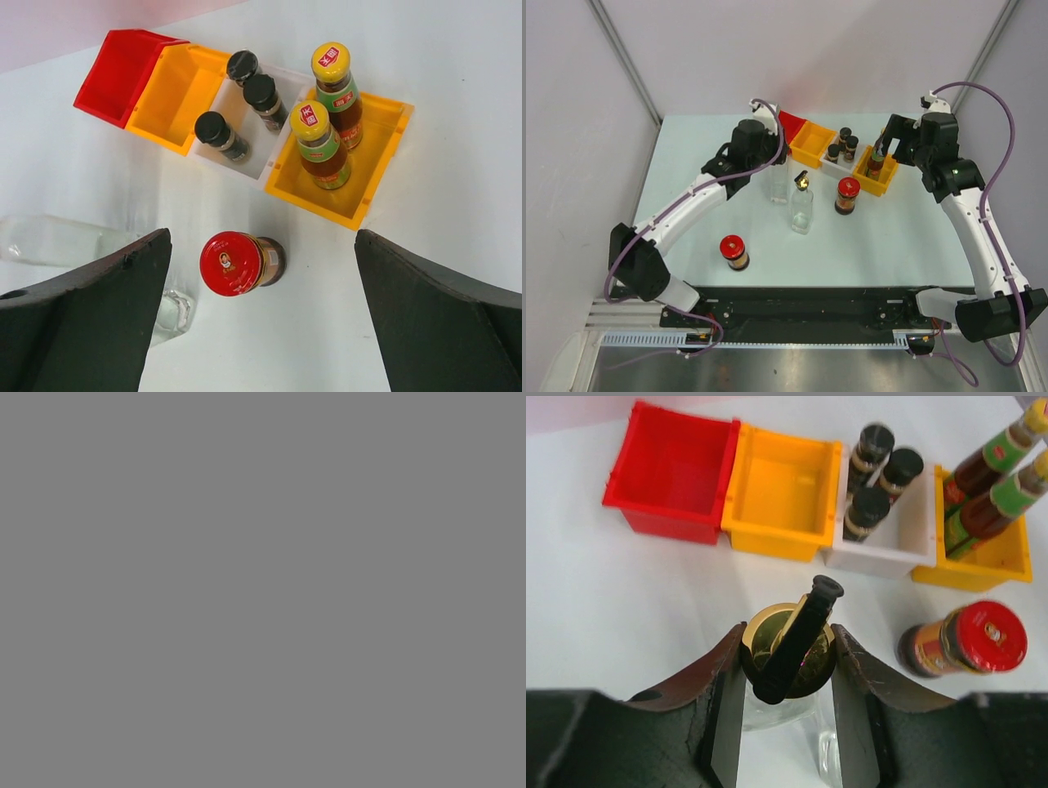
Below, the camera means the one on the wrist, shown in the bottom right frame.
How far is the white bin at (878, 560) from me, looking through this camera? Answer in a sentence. From the viewpoint of this photo, the white bin at (878, 560) is 38.8 cm away.
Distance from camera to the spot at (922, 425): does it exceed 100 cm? Nope.
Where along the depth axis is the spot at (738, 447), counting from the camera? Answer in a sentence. From the lens, the spot at (738, 447) is about 38.4 cm away.
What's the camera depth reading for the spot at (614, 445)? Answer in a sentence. Relative to the camera, the spot at (614, 445) sits at a depth of 44.9 cm.
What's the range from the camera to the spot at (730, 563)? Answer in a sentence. The spot at (730, 563) is at a depth of 42.1 cm.
